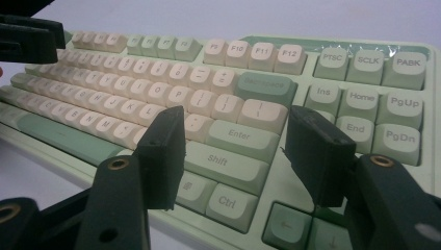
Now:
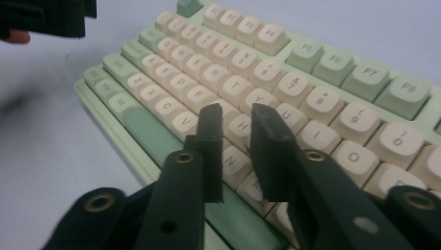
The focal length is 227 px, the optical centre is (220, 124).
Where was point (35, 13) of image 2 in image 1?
moved
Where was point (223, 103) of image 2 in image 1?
[85, 90]
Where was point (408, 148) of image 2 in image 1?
[181, 74]
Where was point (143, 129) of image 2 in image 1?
[32, 125]
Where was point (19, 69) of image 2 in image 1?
out of view
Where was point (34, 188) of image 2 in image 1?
out of view
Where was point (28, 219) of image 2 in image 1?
out of view
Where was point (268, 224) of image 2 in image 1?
[113, 142]
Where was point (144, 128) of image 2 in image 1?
[32, 124]
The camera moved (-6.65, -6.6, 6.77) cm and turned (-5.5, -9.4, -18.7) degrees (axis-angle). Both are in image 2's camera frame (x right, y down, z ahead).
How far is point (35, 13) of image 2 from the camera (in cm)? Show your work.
In image 1: it moved, so can't triangulate
Estimated depth ≈ 13.1 cm
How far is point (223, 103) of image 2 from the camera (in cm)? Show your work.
In image 1: (85, 90)
Lens distortion: small
Without the rotation = (85, 90) rotated by (5.5, 9.4, 18.7) degrees = (148, 37)
Shift in x = 148 - 223 = -75 px
Pixels from centre = 148 - 220 = -72 px
Depth = (focal length · move right - pixels from centre · move ahead) / shift = (227 · (-6.65) - (-72) · 6.77) / (-75) = (-1509.55 - (-487.44)) / (-75) = -1022.11 / (-75) = 13.6 cm
